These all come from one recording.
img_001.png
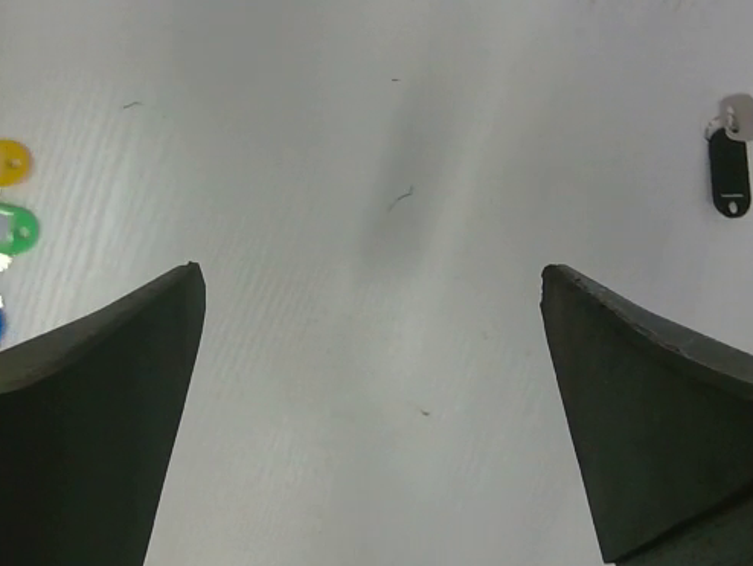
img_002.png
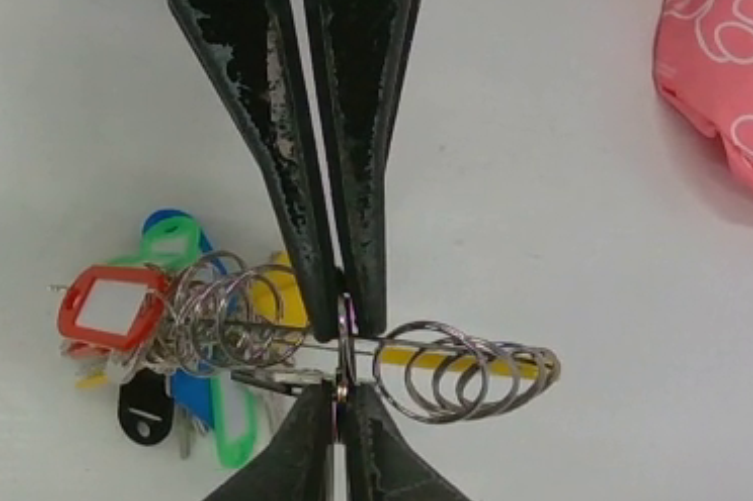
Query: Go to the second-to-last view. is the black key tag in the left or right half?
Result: Right
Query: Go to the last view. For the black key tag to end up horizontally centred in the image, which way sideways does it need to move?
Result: Right
